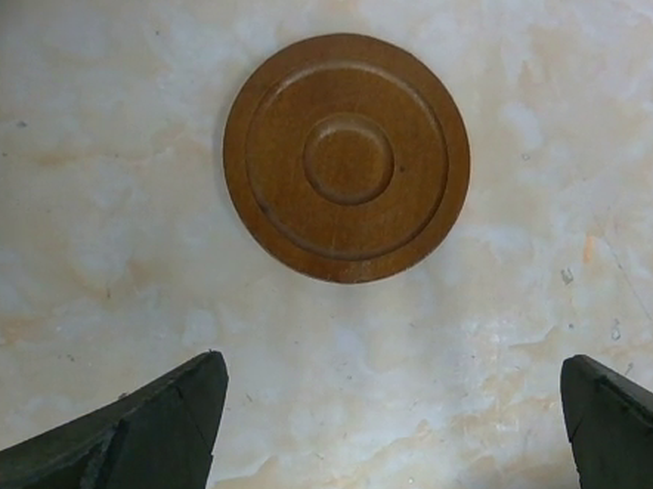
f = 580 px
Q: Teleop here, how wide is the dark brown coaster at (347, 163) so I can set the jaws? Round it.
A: 11 cm
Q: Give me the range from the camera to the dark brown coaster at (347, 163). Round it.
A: 26 cm
